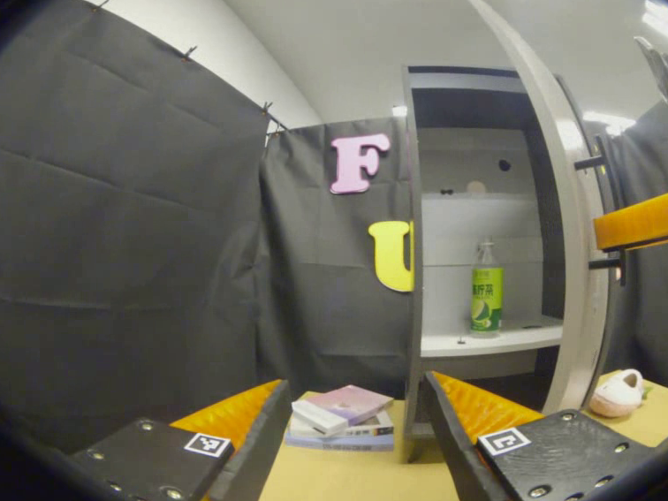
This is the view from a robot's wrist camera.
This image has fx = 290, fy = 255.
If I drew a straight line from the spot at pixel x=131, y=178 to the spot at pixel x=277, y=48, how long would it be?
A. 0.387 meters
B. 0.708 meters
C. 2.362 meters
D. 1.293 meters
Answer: C
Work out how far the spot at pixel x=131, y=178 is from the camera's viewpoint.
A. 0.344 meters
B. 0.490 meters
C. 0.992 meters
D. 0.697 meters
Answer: D
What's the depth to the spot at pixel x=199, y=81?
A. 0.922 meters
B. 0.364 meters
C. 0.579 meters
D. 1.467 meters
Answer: A
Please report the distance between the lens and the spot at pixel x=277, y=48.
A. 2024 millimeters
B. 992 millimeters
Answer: A
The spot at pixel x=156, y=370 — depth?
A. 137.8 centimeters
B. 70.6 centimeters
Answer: B
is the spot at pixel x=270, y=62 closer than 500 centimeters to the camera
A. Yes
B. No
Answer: A
